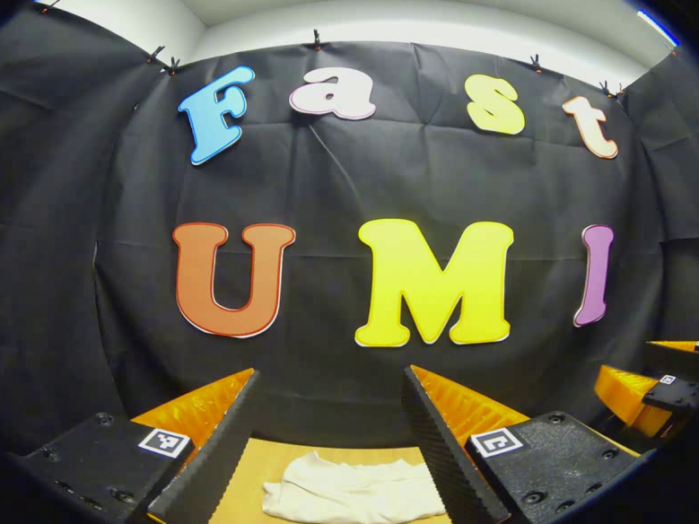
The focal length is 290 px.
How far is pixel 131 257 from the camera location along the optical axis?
566mm

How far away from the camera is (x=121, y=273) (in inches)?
21.91

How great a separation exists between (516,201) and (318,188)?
0.457m

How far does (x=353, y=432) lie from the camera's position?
55.7 cm

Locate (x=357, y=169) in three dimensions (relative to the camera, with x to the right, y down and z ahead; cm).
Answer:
(1.8, -22.7, 58.9)

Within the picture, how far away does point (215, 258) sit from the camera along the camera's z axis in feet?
1.965

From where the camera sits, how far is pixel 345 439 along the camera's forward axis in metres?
0.558

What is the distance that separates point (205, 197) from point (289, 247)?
256 millimetres

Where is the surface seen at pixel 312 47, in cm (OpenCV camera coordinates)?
(-10.5, -73.4, 62.8)

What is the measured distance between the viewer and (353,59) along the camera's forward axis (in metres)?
0.624

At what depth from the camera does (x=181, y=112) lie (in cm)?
62.7

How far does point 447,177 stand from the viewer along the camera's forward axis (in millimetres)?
580

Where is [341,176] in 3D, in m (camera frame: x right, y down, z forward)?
(-0.017, -0.209, 0.591)

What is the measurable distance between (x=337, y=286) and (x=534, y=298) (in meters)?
0.453

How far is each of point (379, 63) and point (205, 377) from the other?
1.040 meters

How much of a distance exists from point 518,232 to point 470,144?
261 mm

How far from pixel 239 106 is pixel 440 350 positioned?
840 millimetres

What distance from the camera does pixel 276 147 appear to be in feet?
1.997
